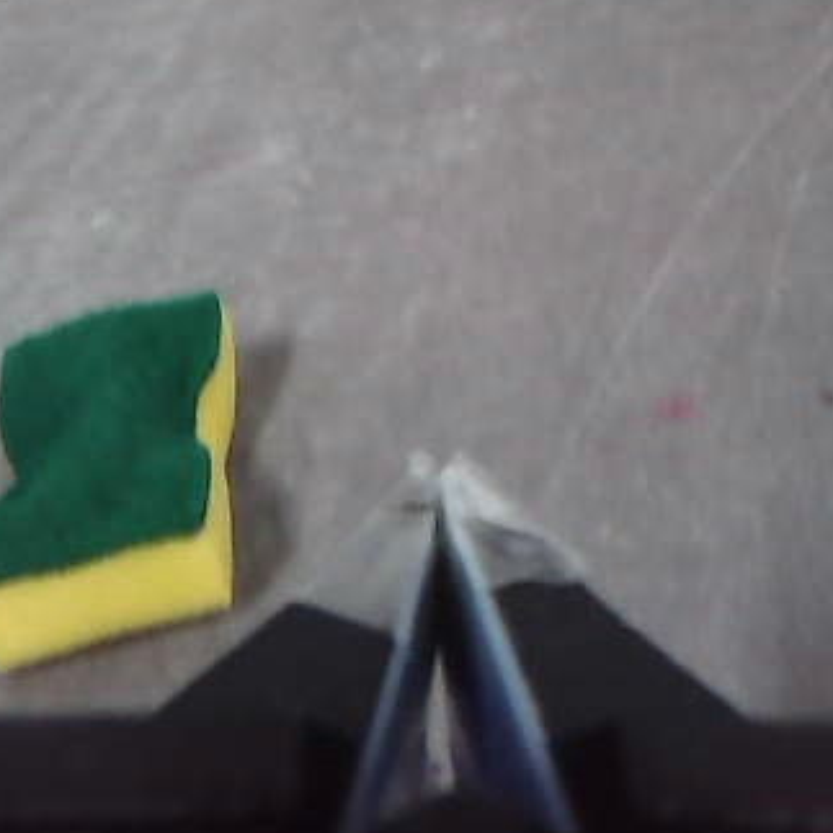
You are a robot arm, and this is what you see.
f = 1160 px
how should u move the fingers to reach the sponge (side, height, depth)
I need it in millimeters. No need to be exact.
Left by 78 millimeters / down by 84 millimeters / forward by 113 millimeters.
